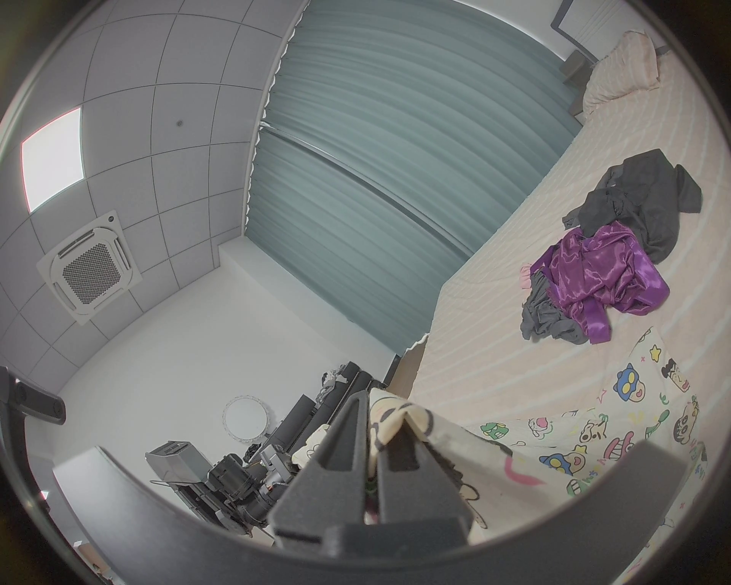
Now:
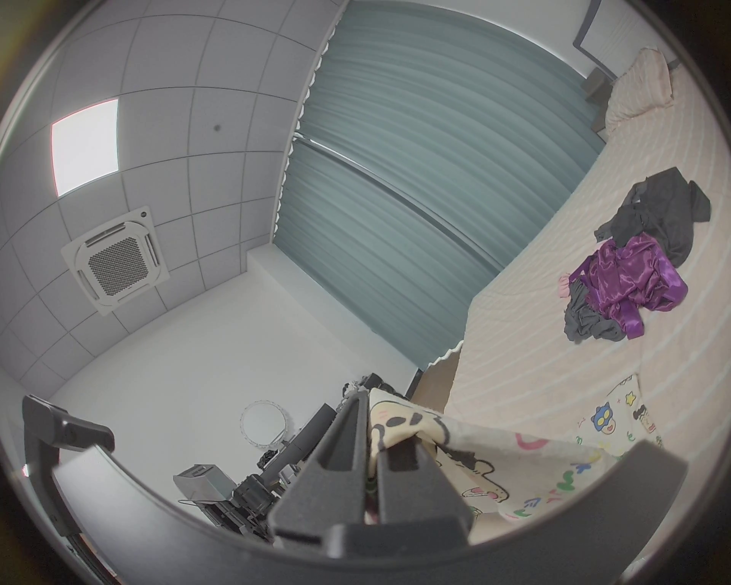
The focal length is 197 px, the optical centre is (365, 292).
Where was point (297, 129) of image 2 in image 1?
[263, 118]
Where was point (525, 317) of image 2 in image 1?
[486, 309]
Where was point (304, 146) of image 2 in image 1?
[270, 135]
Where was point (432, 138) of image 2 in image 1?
[399, 123]
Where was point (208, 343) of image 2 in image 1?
[186, 342]
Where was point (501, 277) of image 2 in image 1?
[469, 264]
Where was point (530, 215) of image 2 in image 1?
[501, 200]
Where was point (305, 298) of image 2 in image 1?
[279, 290]
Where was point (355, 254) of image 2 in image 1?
[326, 244]
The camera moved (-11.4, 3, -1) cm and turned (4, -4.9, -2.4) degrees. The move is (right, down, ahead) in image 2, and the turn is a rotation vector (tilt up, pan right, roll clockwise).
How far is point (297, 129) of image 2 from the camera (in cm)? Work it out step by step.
In image 1: (263, 118)
Lens distortion: too large to triangulate
Estimated depth ≈ 178.1 cm
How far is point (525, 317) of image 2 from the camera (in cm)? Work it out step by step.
In image 1: (486, 309)
Lens distortion: too large to triangulate
Estimated depth ≈ 64.1 cm
